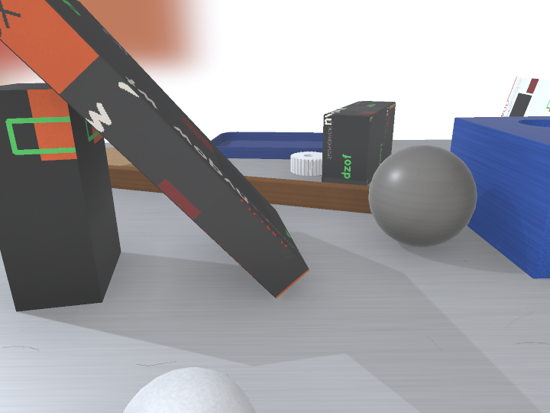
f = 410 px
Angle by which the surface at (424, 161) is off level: 36 deg
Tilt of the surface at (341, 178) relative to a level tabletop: 90 deg
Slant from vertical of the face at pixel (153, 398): 70 deg
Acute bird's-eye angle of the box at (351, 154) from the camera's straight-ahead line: 25 deg
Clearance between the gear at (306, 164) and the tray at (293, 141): 1.1 inches
